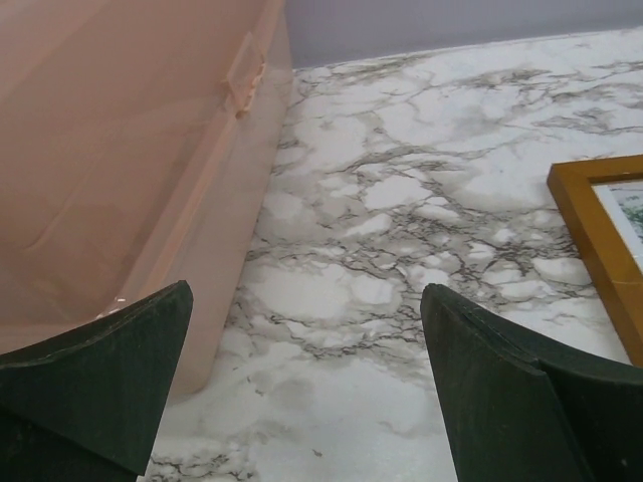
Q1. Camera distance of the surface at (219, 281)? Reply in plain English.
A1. It's roughly 10.4 inches from the lens.

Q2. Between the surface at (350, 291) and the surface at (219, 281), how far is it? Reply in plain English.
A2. Just about 3.7 inches.

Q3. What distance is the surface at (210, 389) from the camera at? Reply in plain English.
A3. Roughly 10.4 inches from the viewpoint.

